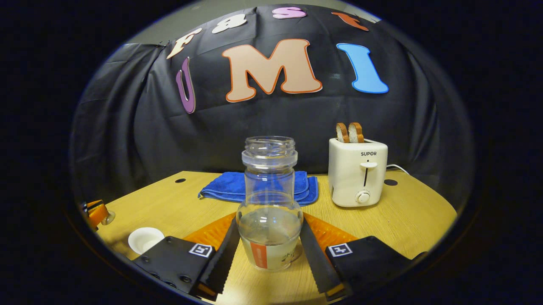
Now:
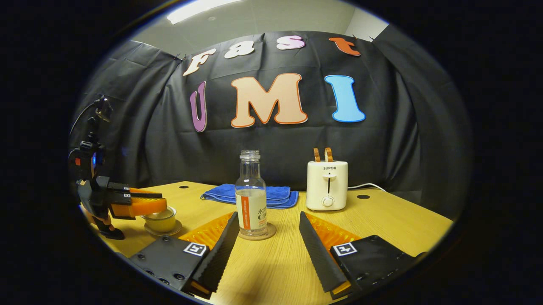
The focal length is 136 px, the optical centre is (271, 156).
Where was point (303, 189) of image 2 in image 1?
[321, 173]
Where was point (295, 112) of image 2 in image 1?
[307, 79]
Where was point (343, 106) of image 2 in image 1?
[363, 76]
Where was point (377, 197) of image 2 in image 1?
[404, 183]
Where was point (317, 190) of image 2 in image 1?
[349, 182]
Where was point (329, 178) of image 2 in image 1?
[367, 168]
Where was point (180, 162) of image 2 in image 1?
[174, 150]
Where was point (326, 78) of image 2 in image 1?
[339, 45]
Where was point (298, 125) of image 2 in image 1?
[311, 95]
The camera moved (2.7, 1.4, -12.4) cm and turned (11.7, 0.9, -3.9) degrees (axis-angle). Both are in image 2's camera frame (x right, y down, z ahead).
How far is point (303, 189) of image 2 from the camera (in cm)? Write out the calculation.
Same point in image 1: (321, 173)
Lens distortion: too large to triangulate
Depth by eye ≈ 59.9 cm
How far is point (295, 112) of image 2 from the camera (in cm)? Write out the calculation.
Same point in image 1: (307, 79)
Lens distortion: too large to triangulate
Depth by eye ≈ 57.8 cm
